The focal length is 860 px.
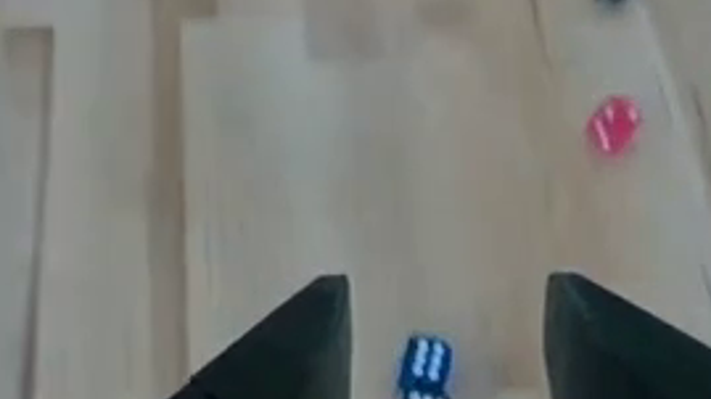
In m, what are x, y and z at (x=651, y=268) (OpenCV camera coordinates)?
(0.097, 0.022, 0.279)

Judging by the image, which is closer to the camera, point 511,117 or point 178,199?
point 178,199

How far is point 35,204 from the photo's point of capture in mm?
271

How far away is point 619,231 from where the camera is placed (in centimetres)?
28.4

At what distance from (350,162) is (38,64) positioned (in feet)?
0.37

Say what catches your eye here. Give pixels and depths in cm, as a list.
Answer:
- tiny blue die (426, 379): 24.4 cm

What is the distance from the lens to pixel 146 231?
270mm

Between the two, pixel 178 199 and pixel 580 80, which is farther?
pixel 580 80

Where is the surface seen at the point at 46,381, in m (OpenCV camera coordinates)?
(-0.088, 0.051, 0.247)

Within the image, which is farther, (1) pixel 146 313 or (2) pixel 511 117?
(2) pixel 511 117

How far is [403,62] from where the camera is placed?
30.7 centimetres

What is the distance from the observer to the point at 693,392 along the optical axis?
0.07m

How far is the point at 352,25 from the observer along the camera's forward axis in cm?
31.3

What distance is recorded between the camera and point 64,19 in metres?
0.30

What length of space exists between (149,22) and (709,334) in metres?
0.22

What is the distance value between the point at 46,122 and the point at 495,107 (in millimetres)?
153

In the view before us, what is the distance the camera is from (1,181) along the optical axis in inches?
10.77

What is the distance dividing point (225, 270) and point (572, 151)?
0.410 feet
